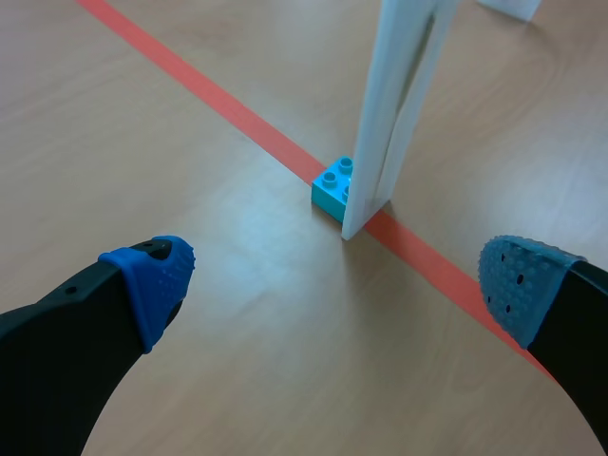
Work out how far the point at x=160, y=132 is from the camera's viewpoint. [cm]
Roughly 25.8 cm.
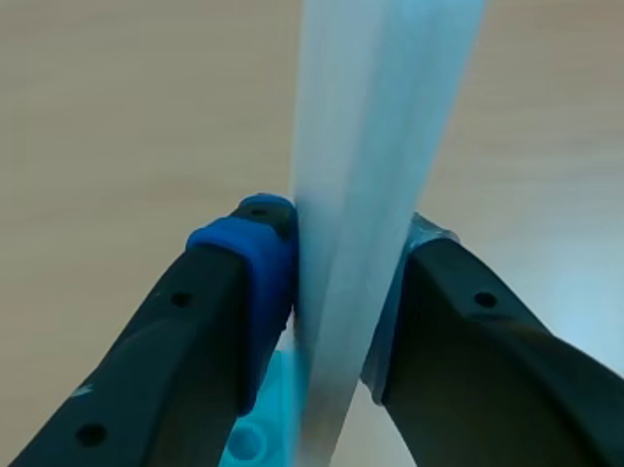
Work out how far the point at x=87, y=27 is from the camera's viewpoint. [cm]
Roughly 34.3 cm.
